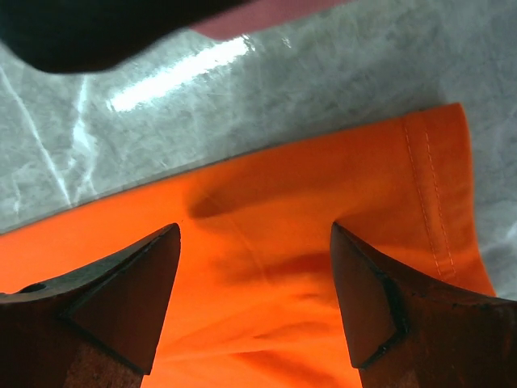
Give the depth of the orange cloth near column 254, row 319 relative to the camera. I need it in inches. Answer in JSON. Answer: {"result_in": 7.0}
